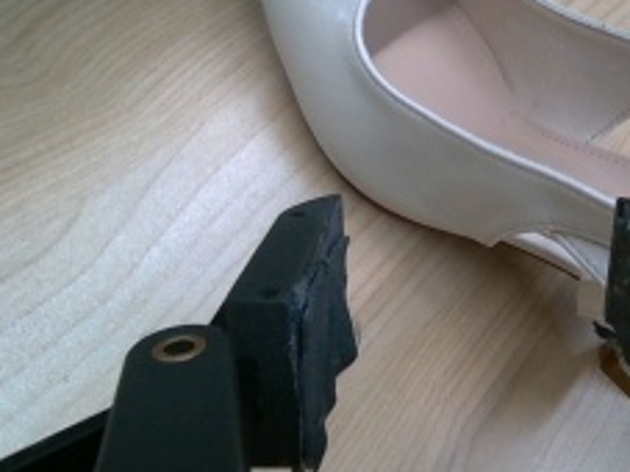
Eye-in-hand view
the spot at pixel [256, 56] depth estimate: 196 millimetres
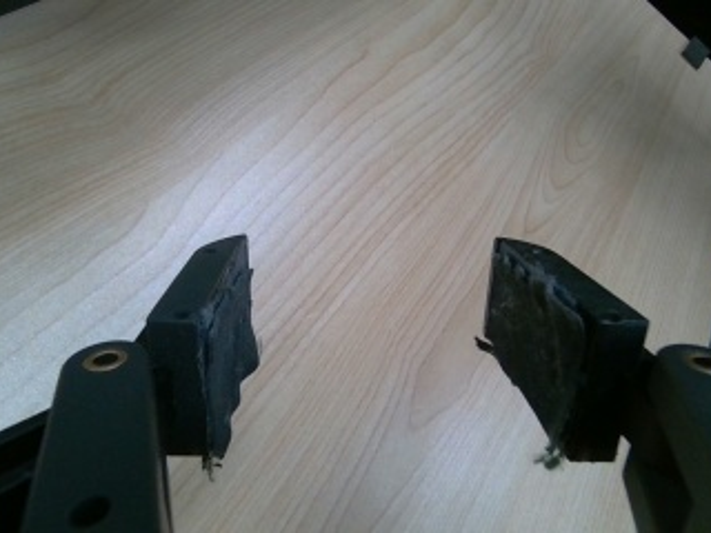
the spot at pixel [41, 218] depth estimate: 156 millimetres
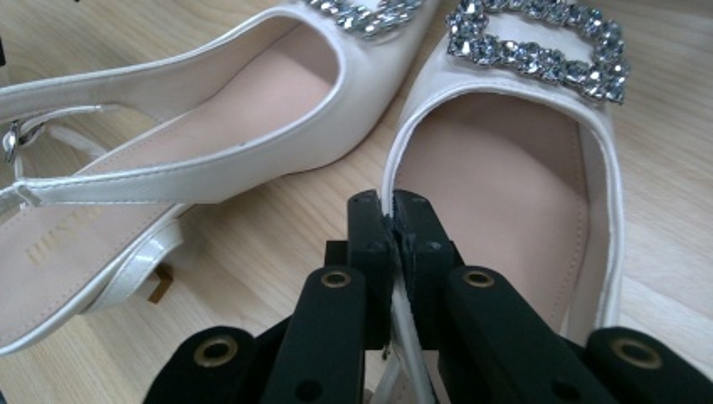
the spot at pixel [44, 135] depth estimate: 242 millimetres
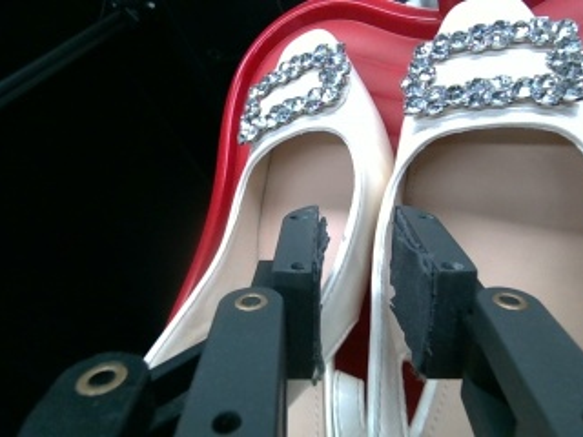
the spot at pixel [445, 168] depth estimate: 161 millimetres
